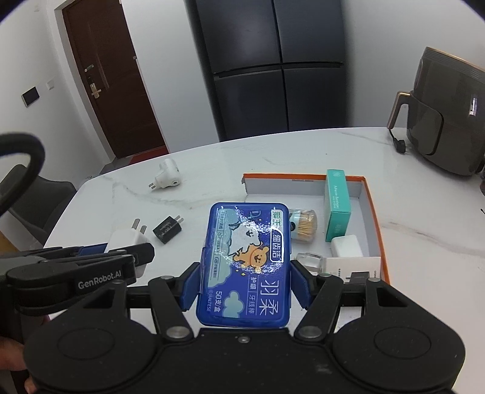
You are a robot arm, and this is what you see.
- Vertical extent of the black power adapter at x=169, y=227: 2.2 cm
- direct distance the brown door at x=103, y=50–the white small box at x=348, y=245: 255.2 cm
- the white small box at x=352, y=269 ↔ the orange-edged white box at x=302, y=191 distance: 20.0 cm
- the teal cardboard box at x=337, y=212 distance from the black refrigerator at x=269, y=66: 117.5 cm
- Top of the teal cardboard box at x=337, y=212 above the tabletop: 7.4 cm
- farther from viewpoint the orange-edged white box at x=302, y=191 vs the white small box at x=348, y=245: the orange-edged white box
